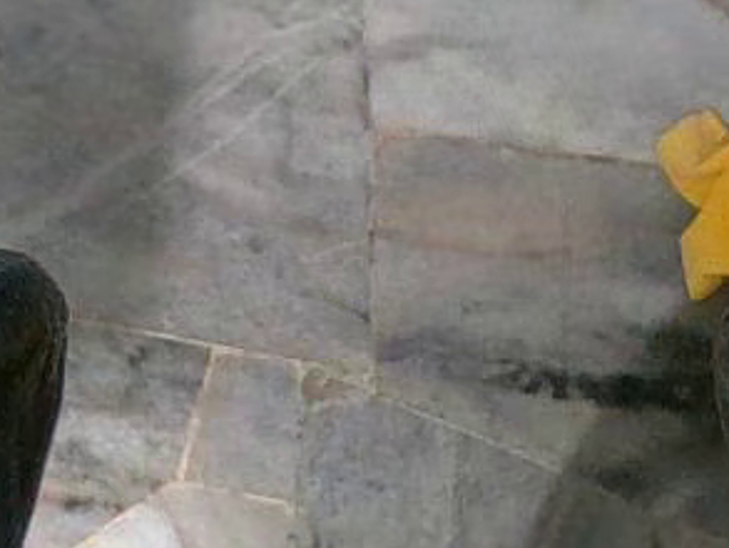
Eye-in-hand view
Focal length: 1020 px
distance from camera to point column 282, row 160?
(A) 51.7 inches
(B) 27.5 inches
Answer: B
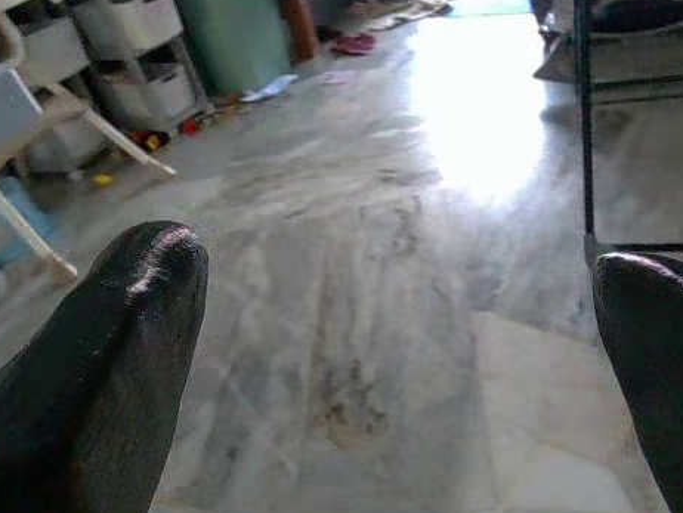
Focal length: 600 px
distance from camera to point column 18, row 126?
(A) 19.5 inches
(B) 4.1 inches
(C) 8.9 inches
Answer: A
